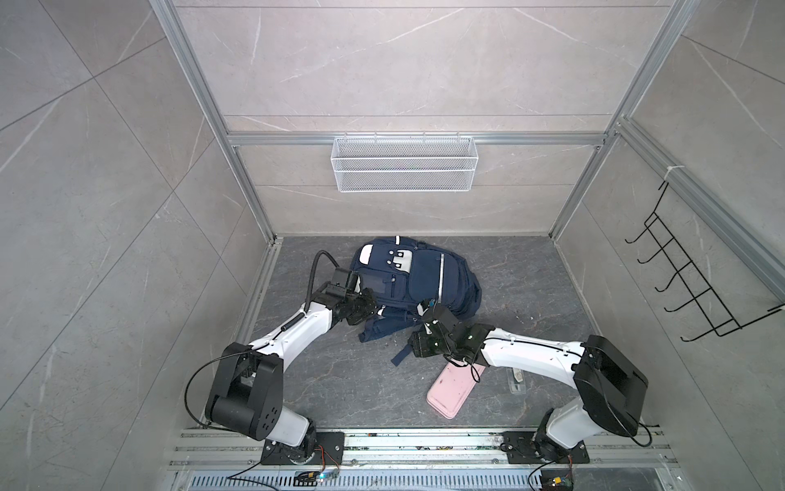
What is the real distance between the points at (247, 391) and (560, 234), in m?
1.240
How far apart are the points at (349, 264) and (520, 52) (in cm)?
78.8
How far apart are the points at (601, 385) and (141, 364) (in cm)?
88.8
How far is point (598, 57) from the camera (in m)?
0.786
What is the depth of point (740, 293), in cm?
60.1
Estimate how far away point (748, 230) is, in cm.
57.3
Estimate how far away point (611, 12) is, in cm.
71.3
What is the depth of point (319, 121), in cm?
90.8
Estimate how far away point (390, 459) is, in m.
0.742
